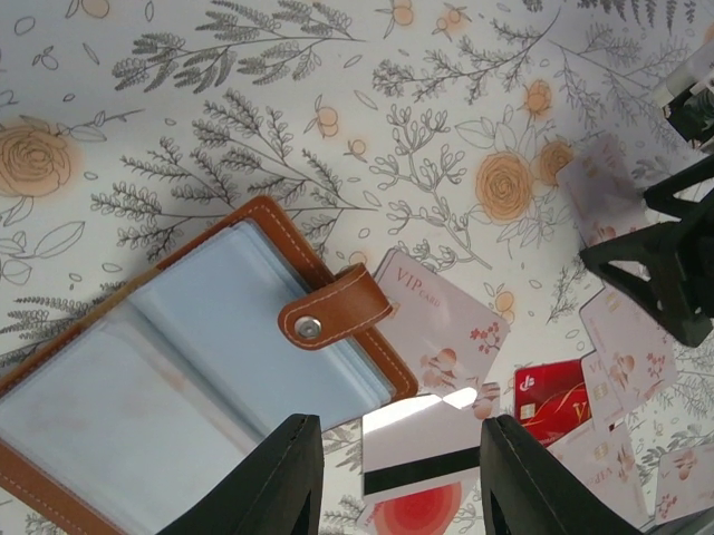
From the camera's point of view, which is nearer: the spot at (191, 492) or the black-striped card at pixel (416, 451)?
The spot at (191, 492).

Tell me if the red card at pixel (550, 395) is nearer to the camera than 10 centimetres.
Nope.

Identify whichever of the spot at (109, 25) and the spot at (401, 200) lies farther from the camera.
The spot at (401, 200).

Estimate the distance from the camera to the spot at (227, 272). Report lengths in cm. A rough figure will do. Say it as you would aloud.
Eighteen centimetres.

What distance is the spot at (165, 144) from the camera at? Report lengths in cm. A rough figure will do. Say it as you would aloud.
Twenty-one centimetres.

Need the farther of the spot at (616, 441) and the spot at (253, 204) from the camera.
The spot at (616, 441).

